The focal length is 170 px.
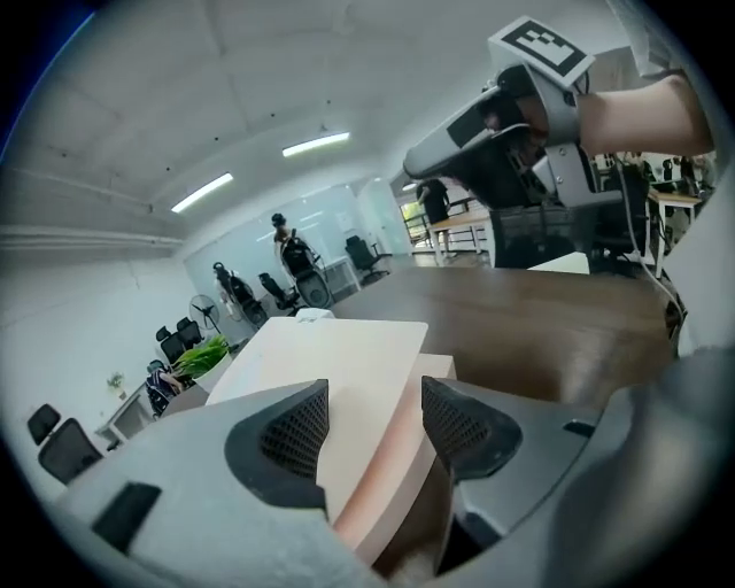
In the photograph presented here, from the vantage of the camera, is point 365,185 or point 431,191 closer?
point 431,191

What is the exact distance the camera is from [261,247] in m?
3.36

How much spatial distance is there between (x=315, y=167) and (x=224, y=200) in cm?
220.5

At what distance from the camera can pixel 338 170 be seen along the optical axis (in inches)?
143.34

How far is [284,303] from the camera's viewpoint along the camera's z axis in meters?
3.24

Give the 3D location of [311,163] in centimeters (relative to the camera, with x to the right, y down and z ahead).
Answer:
(-143.7, -306.9, 338.1)

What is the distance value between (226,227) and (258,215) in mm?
786

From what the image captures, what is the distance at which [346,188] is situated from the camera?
3794mm

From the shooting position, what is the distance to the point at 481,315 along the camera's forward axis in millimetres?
289

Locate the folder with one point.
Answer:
(345, 368)

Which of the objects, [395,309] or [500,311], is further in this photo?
[395,309]

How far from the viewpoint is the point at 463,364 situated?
0.22 metres

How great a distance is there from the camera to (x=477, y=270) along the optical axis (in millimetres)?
457

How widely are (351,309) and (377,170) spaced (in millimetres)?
4778

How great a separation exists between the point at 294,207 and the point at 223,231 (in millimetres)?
1697

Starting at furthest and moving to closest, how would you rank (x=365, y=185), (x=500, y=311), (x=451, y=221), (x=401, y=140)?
(x=365, y=185), (x=401, y=140), (x=451, y=221), (x=500, y=311)

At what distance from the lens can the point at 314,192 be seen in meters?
3.54

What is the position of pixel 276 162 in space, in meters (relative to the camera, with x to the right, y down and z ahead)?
(-2.205, -3.007, 3.085)
